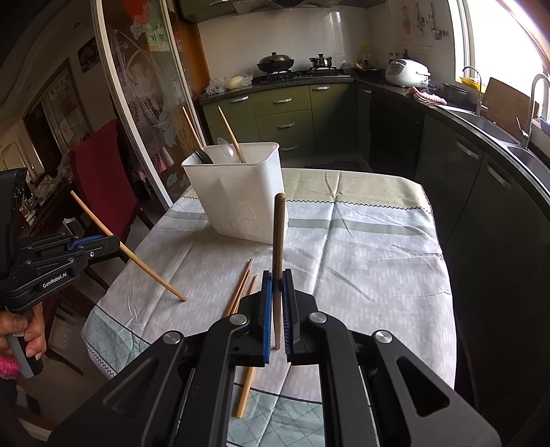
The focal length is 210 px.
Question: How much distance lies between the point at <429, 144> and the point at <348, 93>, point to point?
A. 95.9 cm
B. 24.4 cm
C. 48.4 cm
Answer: A. 95.9 cm

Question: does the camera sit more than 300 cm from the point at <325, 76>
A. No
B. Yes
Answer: A. No

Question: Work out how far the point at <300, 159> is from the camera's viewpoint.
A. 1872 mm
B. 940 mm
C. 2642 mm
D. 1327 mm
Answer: A. 1872 mm

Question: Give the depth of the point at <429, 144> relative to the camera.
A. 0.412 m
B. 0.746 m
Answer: B. 0.746 m

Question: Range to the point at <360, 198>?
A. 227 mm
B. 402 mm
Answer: B. 402 mm

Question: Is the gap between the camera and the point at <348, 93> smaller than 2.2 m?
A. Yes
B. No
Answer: A. Yes

